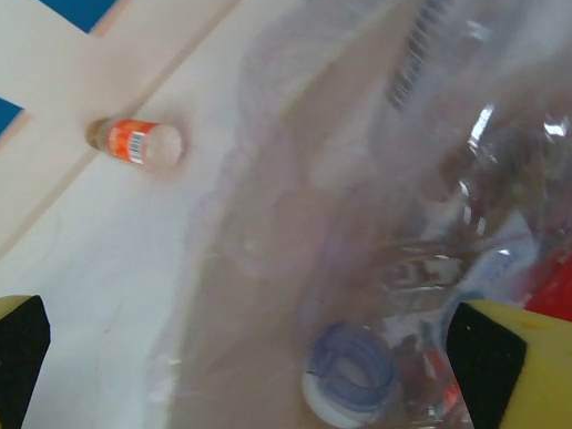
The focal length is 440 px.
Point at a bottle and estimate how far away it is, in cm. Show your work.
Location: (151, 145)
Opposite edges: (132, 163), (138, 121)
Size in the image = sqrt((138 - 132)**2 + (163 - 121)**2) = 42 px
Physical size ~ 5.1 cm
Distance from the camera = focal length * physical size / size in the image = 440 * 5.1 / 42 = 53.4 cm
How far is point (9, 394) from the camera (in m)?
0.081
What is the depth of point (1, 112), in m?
0.525
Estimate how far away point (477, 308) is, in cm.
8.5
